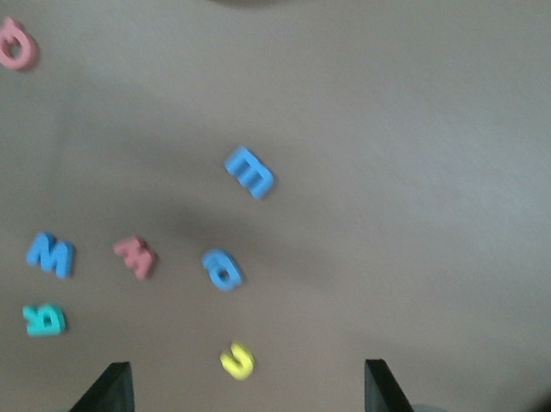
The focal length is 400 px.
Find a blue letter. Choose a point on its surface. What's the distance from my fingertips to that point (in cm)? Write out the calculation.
Where the fingertips would meet: at (249, 365), depth ≈ 16.4 cm
Blue letter: at (242, 165), depth ≈ 32.0 cm
Forward = object depth - fingertip depth = 32.0 - 16.4 = 15.6 cm
Right of the fingertips ≈ -1.5 cm
Down from the fingertips ≈ -10.6 cm
Total distance = sqrt(forward^2 + right^2 + down^2) = sqrt(15.6^2 + (-1.5)^2 + (-10.6)^2) = 18.9 cm
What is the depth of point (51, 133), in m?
0.339
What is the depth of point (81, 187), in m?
0.343
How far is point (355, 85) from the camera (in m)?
0.305
